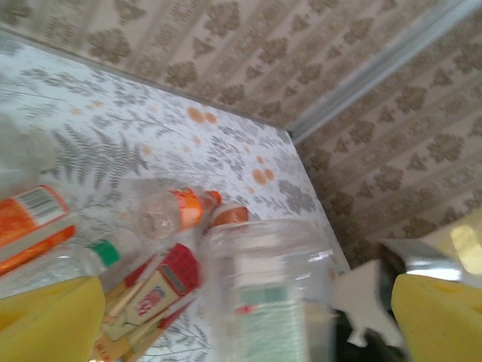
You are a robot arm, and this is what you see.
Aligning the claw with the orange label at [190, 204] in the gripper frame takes 7.2 cm left and 12.0 cm down.
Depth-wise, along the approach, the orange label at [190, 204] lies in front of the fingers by 26.0 cm.
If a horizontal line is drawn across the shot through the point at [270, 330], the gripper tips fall above it.
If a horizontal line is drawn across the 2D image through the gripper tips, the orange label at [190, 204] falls above it.
